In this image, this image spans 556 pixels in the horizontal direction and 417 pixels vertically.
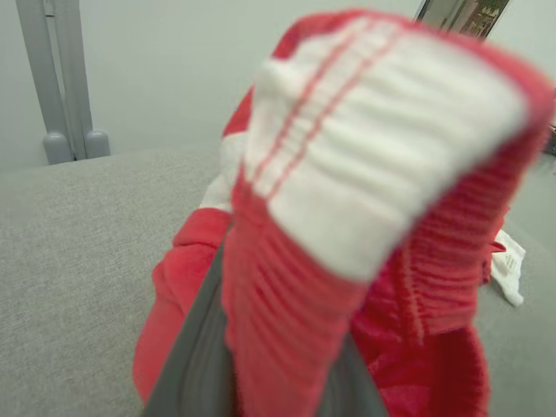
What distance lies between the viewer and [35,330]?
0.510ft

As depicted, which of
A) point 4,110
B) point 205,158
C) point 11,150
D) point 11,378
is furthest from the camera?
point 11,150

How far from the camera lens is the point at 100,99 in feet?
1.624

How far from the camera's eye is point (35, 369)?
0.143 m

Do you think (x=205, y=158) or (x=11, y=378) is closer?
(x=11, y=378)

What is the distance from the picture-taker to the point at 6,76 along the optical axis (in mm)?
386

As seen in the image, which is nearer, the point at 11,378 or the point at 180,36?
the point at 11,378

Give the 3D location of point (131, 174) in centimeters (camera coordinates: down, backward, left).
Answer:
(-3.6, -28.5, 15.4)

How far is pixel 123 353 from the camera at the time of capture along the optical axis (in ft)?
0.535

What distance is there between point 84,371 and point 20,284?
3.02 inches

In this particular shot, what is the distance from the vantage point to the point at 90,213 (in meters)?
0.230

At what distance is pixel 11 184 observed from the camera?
0.236 meters

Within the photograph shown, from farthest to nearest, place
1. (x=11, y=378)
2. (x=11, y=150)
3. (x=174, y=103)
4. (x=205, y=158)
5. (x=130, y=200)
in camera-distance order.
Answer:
1. (x=174, y=103)
2. (x=11, y=150)
3. (x=205, y=158)
4. (x=130, y=200)
5. (x=11, y=378)

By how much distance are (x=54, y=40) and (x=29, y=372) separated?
0.491 m

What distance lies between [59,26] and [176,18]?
0.193 m

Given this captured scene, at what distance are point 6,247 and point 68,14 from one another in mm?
403

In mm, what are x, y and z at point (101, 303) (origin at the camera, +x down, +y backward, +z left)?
(63, -179, 118)

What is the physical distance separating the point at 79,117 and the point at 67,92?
0.049m

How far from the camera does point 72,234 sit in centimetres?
21.0

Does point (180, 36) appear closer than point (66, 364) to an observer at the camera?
No

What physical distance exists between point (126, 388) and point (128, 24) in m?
0.538

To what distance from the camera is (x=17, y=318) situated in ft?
0.515

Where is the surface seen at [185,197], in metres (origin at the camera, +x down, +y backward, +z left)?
(-0.011, -0.276, 0.092)
